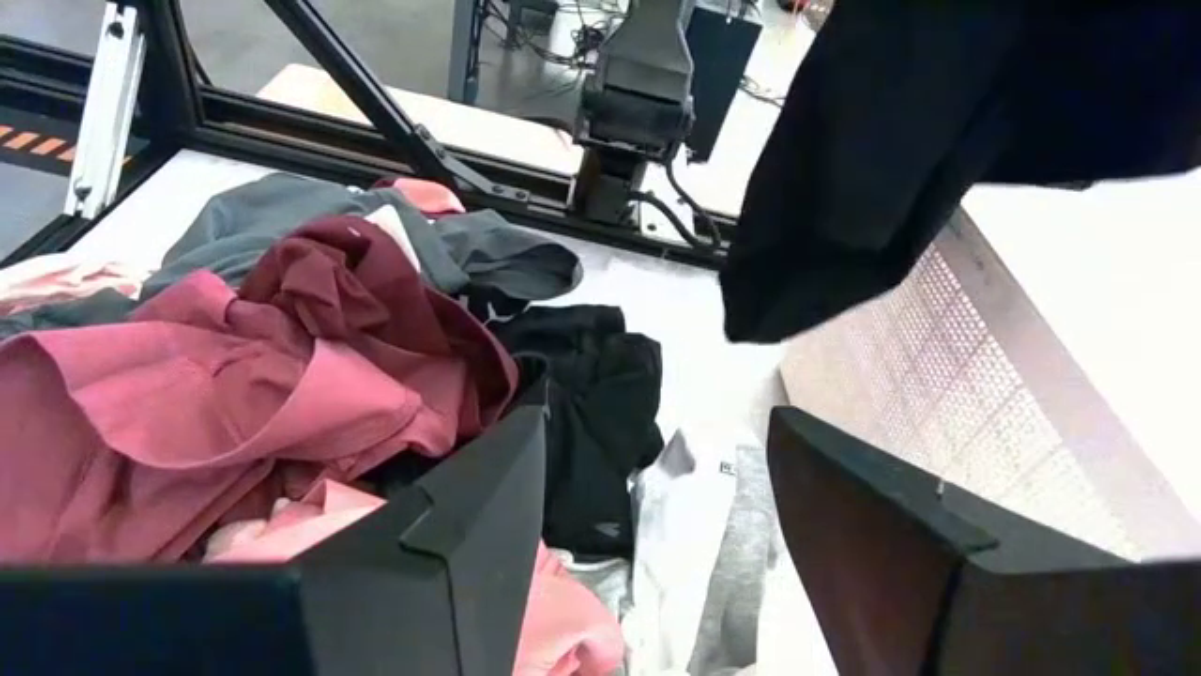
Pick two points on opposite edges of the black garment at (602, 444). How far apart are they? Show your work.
Actual span: about 16.3 cm
Opposite edges: (568, 309), (631, 556)
Span in pixels = sqrt((631 - 568)^2 + (556 - 309)^2) = 255 px
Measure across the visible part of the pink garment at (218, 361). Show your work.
Actual span: about 10.4 cm
Opposite edges: (187, 279), (271, 500)
Span in pixels = sqrt((271 - 187)^2 + (500 - 279)^2) = 236 px
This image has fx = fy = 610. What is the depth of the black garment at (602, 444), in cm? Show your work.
Depth = focal length * actual span / span in pixels = 610 * 16.3 / 255 = 39.0 cm
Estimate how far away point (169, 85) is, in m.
0.47
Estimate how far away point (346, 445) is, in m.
0.25
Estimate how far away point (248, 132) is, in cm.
51.8
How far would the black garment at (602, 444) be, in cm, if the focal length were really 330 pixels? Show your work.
Depth = focal length * actual span / span in pixels = 330 * 16.3 / 255 = 21.1 cm
